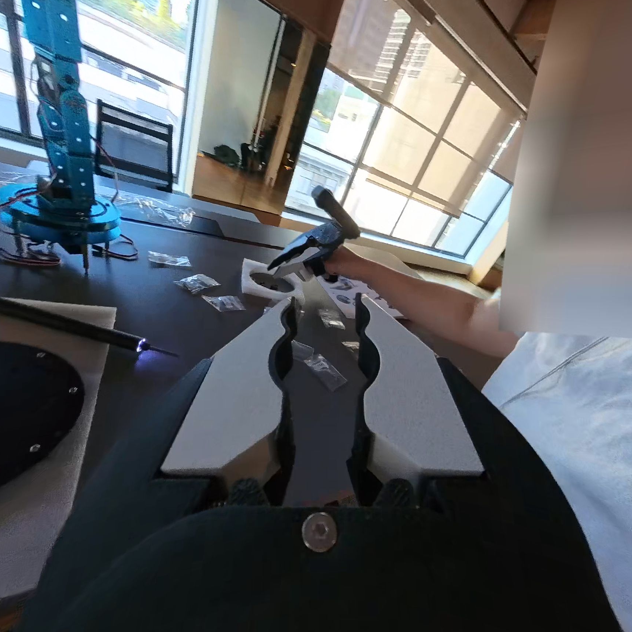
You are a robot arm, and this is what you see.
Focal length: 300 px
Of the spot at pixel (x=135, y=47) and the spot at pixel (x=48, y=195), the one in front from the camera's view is the spot at pixel (x=48, y=195).
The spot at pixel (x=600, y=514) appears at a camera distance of 20.6 cm.
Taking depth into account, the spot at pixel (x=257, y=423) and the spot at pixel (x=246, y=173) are 337.9 cm apart.
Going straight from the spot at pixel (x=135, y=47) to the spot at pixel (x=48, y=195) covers 338.7 cm.
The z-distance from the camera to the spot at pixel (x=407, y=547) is 4.6 cm.
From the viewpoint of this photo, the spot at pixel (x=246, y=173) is 305.7 cm away.
